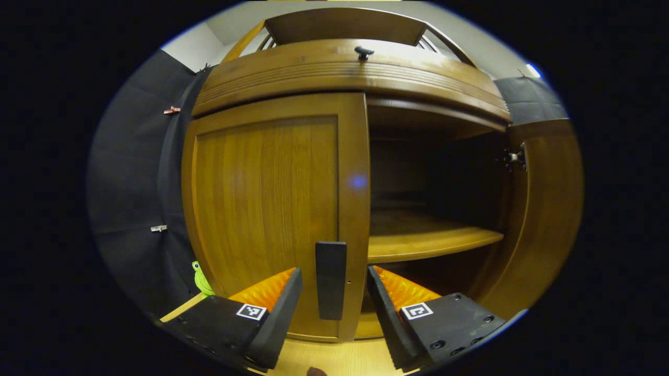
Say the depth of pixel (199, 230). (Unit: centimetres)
20.0 cm
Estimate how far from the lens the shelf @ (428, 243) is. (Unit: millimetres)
220 mm
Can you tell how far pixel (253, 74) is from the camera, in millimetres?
173 mm
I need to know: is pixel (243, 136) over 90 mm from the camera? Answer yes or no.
Yes
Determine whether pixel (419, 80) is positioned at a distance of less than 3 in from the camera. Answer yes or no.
No
